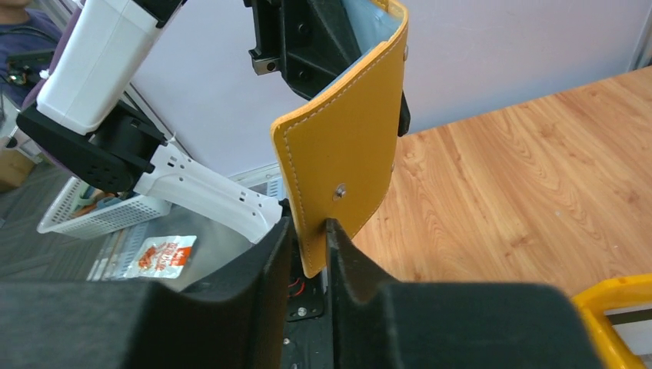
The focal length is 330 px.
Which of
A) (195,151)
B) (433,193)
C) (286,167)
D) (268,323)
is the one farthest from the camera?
(195,151)

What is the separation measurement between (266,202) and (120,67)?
0.260 m

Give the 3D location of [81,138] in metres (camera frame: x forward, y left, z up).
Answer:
(0.349, 0.257, 0.047)

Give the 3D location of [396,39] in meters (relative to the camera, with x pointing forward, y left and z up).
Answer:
(0.127, -0.028, 0.055)

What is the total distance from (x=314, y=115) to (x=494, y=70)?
71.7 cm

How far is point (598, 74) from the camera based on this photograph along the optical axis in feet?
2.323

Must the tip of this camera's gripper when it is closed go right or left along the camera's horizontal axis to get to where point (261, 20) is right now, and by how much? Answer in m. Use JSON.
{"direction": "left", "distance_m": 0.031}

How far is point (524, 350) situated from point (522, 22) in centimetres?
76.6

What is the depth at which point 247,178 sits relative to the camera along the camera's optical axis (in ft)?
2.746

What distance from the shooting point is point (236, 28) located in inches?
23.85

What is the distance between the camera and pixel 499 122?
0.694m

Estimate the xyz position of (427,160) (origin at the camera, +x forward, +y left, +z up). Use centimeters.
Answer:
(69.0, -21.7, 4.7)

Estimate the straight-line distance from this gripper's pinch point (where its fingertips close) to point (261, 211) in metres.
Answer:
0.343

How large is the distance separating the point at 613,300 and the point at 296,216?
460mm

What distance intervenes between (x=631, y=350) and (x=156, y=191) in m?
0.593

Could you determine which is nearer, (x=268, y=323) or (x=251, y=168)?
(x=268, y=323)

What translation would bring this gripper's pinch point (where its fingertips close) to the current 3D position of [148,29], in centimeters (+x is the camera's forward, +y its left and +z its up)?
(12.2, 13.9, 14.6)

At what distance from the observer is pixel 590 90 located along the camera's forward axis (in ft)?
2.206

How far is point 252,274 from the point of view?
0.083m

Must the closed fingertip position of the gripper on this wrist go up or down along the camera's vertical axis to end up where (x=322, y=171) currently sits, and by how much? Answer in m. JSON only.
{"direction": "up", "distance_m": 0.024}

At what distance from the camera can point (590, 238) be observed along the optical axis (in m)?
0.485

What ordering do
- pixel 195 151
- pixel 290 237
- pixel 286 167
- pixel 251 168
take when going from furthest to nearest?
pixel 251 168
pixel 195 151
pixel 290 237
pixel 286 167

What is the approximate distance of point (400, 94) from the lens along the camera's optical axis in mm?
147

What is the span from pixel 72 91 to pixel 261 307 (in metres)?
0.354

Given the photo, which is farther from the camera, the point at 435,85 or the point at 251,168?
the point at 251,168

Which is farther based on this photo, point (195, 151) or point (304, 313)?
point (195, 151)

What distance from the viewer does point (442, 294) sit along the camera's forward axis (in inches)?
1.31
